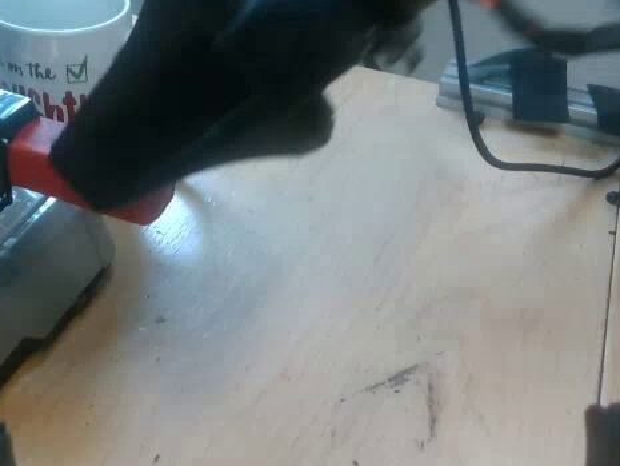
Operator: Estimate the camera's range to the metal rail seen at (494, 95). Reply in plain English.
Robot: The camera is separated from the metal rail seen at (494, 95) by 59.3 cm.
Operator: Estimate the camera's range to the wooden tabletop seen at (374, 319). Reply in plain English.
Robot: The camera is separated from the wooden tabletop seen at (374, 319) by 42.0 cm.
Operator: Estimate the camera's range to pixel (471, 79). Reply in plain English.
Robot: The camera is separated from pixel (471, 79) by 60.3 cm.
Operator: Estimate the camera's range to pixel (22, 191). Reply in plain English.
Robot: The camera is separated from pixel (22, 191) by 38.4 cm.
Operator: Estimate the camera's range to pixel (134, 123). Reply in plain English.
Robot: The camera is separated from pixel (134, 123) by 22.9 cm.
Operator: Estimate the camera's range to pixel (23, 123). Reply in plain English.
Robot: The camera is separated from pixel (23, 123) by 24.7 cm.
